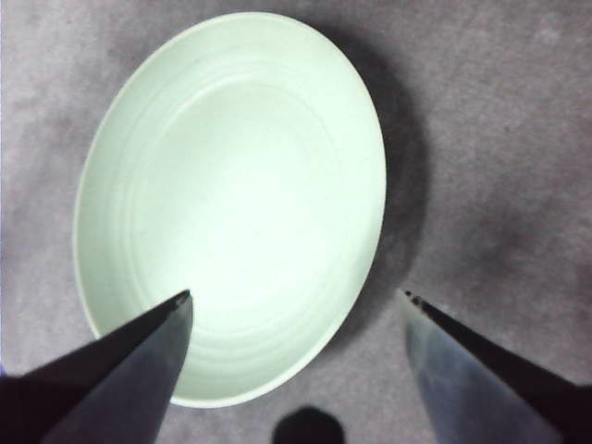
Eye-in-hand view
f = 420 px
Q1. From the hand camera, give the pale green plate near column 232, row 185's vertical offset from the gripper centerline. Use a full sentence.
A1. In the wrist view, the vertical jog that puts the tool tip in line with the pale green plate near column 232, row 185 is 0.6 cm up.

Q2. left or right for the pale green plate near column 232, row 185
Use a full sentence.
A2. To line up with the pale green plate near column 232, row 185, the gripper must shift left.

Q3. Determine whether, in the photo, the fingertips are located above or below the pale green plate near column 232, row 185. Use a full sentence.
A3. In the photo, the fingertips are below the pale green plate near column 232, row 185.

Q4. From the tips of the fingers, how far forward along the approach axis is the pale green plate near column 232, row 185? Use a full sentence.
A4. Ignoring sideways offset, the pale green plate near column 232, row 185 is ahead of the fingertips along the gripper's pointing direction by 11.0 cm.

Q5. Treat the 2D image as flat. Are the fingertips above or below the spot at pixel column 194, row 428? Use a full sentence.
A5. In the 2D image, the fingertips are above the spot at pixel column 194, row 428.

